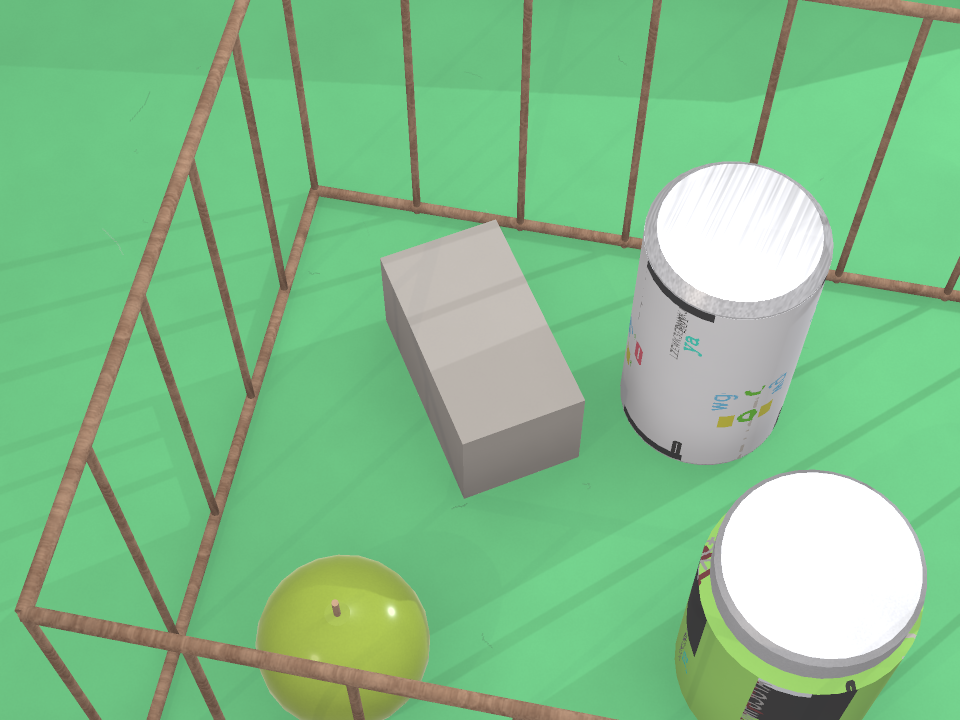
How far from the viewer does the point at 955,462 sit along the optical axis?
25.89 inches

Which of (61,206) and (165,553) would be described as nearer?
(165,553)

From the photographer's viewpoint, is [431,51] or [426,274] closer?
[426,274]

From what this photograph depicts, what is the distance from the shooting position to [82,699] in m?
0.509

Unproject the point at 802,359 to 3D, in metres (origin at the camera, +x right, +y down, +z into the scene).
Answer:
(0.135, 0.000, 0.681)

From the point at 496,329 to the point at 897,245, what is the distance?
19.5 centimetres

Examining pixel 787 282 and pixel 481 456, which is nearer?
pixel 787 282

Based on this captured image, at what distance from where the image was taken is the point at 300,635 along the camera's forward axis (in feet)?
1.849

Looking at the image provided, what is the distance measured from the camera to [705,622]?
21.26 inches

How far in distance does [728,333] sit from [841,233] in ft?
0.566

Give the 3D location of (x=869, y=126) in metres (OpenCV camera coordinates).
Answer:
(0.177, -0.106, 0.742)

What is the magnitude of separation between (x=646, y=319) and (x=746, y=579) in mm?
112

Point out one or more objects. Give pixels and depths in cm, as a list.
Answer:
- can (721,309): 55.4 cm

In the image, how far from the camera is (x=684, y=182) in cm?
57.7

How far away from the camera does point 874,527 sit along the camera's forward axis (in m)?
0.532

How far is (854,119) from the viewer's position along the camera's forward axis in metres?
0.744

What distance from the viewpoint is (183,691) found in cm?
61.1

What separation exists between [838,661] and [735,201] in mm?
164
